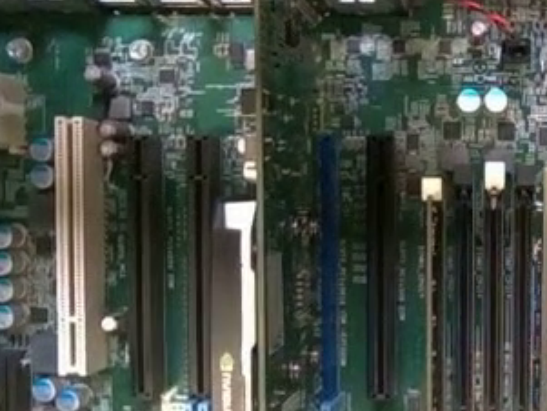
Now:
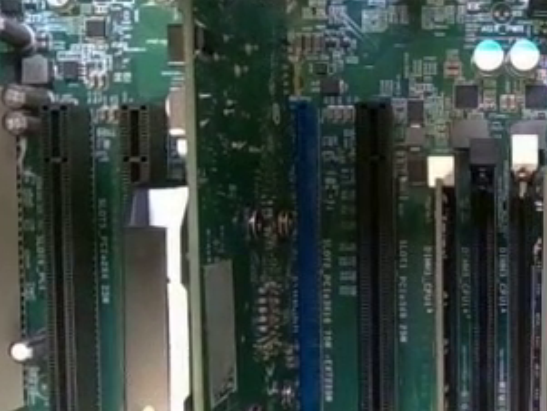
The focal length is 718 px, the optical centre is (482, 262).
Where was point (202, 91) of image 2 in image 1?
[266, 137]
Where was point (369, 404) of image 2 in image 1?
[375, 367]
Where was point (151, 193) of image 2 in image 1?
[227, 205]
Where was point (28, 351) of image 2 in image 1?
[114, 324]
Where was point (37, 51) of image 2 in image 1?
[121, 93]
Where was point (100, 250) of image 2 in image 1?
[167, 246]
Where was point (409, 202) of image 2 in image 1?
[407, 211]
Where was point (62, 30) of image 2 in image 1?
[141, 76]
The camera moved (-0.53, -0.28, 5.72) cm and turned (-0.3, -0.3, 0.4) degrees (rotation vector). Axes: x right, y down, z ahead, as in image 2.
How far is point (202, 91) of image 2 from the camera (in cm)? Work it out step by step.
Same point in image 1: (266, 137)
Lens distortion: small
With the camera's turn undone = (266, 137) rotated by (0.3, 0.3, -0.4) degrees = (269, 135)
Parallax in x = 269 − 202 = 67 px
Pixels from centre = 269 − 482 = -213 px
Depth = (focal length × move right − pixels from centre × move ahead) ÷ parallax = (718 × (-0.53) − (-213) × 5.72) ÷ 67 = (-380.54 − (-1218.36)) ÷ 67 = 837.82 ÷ 67 = 12.5 cm
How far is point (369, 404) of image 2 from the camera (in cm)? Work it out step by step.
Same point in image 1: (375, 367)
Lens distortion: small
With the camera's turn undone = (375, 367) rotated by (0.3, 0.3, -0.4) degrees = (380, 364)
Parallax in y = 364 − 404 = -40 px
Pixels from centre = 364 − 262 = 102 px
Depth = (focal length × move down − pixels from centre × move ahead) ÷ parallax = (718 × (-0.28) − 102 × 5.72) ÷ (-40) = (-201.04 − 583.44) ÷ (-40) = -784.48 ÷ (-40) = 19.6 cm
